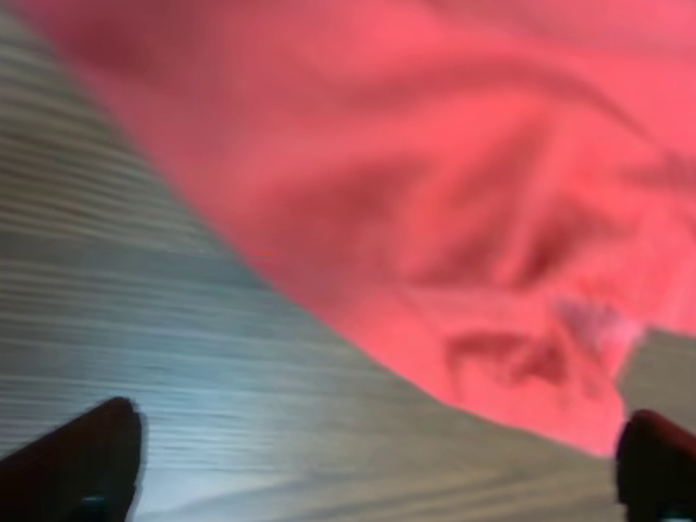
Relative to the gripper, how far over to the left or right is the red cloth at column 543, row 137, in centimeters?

Right 6.3 cm.

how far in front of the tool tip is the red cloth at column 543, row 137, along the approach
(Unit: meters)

0.142 m.

